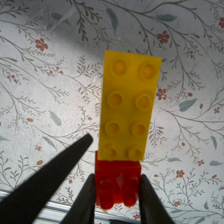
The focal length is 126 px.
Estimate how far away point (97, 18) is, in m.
0.160
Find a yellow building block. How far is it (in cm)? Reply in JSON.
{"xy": [129, 104], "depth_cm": 7.6}
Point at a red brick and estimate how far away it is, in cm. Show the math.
Position in the image: (118, 170)
Opposite edges: (94, 180), (139, 182)
Size in pixels = sqrt((139 - 94)^2 + (182 - 180)^2) = 45 px
Physical size ≈ 3.0 cm
Distance from the camera = focal length * physical size / size in pixels = 126 * 3.0 / 45 = 8.4 cm
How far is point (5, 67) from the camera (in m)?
0.162
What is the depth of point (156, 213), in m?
0.063
